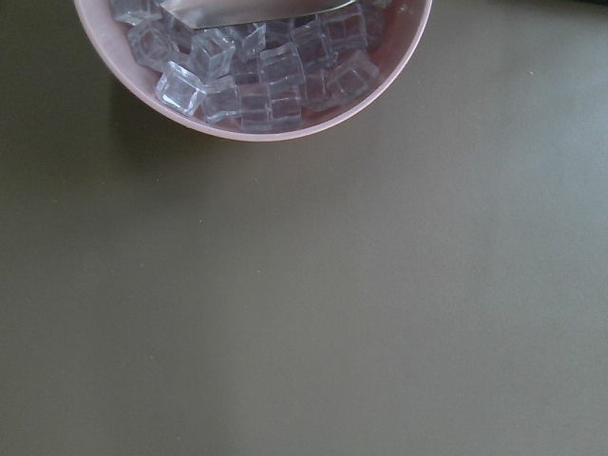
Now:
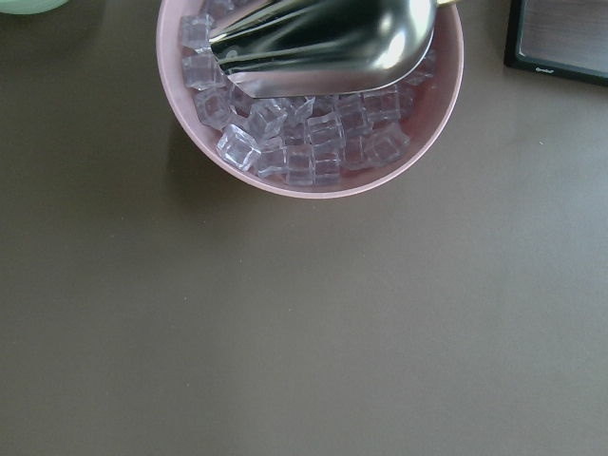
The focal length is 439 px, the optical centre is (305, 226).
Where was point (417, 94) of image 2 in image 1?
[387, 18]
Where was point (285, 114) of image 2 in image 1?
[232, 47]
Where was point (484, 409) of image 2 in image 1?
[473, 365]
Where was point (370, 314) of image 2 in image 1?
[347, 271]
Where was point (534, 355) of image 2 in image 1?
[525, 306]
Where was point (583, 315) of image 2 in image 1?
[578, 261]
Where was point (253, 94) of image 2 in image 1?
[193, 24]
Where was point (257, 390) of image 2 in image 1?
[228, 358]
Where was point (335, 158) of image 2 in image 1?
[295, 96]
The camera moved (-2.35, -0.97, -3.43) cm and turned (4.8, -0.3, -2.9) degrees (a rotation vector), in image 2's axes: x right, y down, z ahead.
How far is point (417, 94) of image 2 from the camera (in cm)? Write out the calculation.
In image 1: (387, 18)
Lens distortion: small
With the camera's turn undone = (387, 18) rotated by (-4.8, 0.3, 2.9) degrees = (396, 65)
Parallax in y = 65 − 94 = -29 px
Pixels from centre = 65 − 226 = -161 px
Depth = (focal length × move down − pixels from centre × move ahead) / parallax = (439 × (-0.97) − (-161) × (-3.43)) / (-29) = (-425.83 − 552.23) / (-29) = -978.06 / (-29) = 33.7 cm
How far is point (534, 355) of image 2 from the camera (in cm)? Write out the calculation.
In image 1: (525, 306)
Lens distortion: small
With the camera's turn undone = (525, 306) rotated by (-4.8, 0.3, 2.9) degrees = (527, 356)
Parallax in x = 527 − 534 = -7 px, too small to triangulate
Depth ≈ 38.2 cm
